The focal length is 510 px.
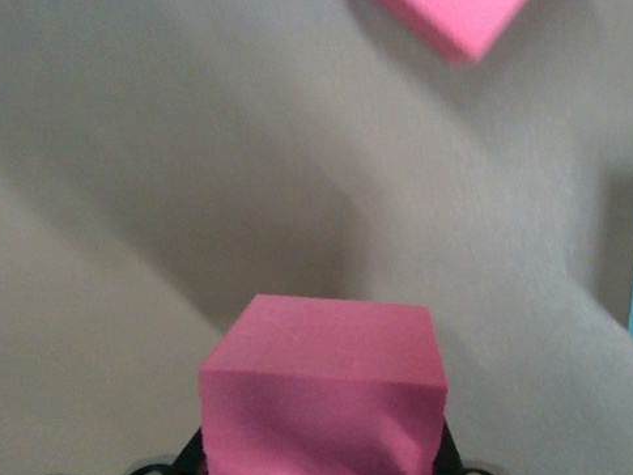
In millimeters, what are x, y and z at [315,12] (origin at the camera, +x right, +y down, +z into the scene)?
(0, -85, 194)

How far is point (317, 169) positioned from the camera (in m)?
0.211

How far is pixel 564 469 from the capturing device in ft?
0.789

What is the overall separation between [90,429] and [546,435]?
0.229 meters

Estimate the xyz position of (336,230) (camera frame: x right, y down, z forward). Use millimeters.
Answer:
(9, -3, 217)

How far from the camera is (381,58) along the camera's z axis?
7.68 inches

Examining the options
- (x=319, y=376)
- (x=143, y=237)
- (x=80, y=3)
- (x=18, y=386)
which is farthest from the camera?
(x=18, y=386)

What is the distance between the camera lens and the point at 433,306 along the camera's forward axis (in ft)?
0.732

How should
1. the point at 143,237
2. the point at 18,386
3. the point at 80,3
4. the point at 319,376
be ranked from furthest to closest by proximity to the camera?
the point at 18,386
the point at 143,237
the point at 80,3
the point at 319,376

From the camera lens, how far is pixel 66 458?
0.889 ft

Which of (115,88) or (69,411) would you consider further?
(69,411)

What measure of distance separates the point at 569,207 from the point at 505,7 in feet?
0.335

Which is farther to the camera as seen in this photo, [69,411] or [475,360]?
[69,411]

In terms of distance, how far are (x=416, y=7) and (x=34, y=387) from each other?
9.76 inches

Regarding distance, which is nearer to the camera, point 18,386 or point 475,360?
point 475,360

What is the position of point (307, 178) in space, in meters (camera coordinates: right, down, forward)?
(-0.003, -0.024, 0.212)

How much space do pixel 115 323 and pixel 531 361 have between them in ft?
0.639

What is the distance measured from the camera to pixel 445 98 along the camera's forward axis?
196 millimetres

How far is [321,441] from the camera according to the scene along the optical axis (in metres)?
0.120

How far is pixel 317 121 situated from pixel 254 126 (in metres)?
0.026

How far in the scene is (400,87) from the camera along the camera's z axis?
0.647ft

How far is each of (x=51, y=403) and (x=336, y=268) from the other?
0.162 meters

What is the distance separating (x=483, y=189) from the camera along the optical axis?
20.5 centimetres
